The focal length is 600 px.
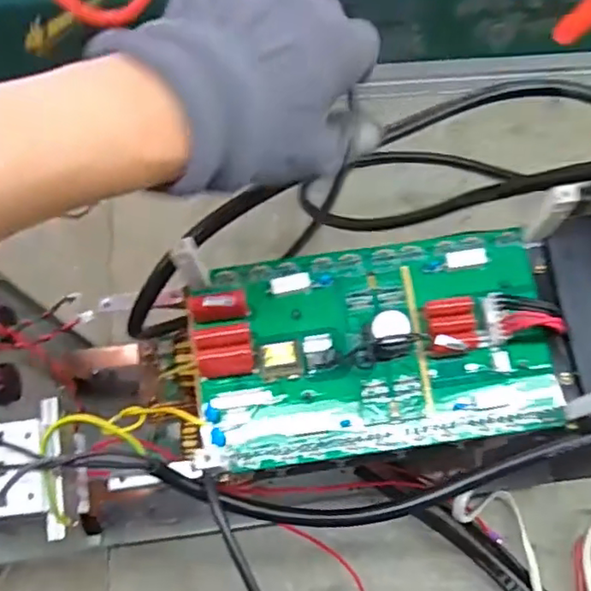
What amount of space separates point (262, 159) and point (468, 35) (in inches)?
24.59

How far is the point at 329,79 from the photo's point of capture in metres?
0.27

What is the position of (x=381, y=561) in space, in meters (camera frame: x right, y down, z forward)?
(0.084, 0.262, 0.549)

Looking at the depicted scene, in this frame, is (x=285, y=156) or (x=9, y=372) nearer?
(x=285, y=156)

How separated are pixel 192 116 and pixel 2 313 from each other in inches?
10.39

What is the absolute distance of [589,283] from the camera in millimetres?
377

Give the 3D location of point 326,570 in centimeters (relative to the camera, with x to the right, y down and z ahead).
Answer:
(3.1, 27.4, 55.7)

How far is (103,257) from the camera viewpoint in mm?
689

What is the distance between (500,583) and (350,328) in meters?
0.34

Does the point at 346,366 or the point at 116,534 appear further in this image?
the point at 116,534

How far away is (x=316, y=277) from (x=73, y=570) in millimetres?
408

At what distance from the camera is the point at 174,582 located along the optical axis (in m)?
0.56

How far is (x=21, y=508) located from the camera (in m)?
0.33

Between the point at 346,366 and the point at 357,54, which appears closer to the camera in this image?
the point at 357,54

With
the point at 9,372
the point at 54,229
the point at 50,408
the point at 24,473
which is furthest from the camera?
the point at 54,229

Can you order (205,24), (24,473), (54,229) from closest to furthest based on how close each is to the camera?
(205,24)
(24,473)
(54,229)

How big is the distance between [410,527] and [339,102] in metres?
0.42

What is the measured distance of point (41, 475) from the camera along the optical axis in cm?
33.1

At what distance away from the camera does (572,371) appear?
0.36 meters

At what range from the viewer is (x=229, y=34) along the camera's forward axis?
0.800ft

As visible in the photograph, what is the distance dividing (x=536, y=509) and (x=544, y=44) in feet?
1.79

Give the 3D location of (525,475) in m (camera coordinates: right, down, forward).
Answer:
(0.229, 0.180, 0.568)

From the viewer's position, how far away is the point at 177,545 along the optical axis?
22.35 inches
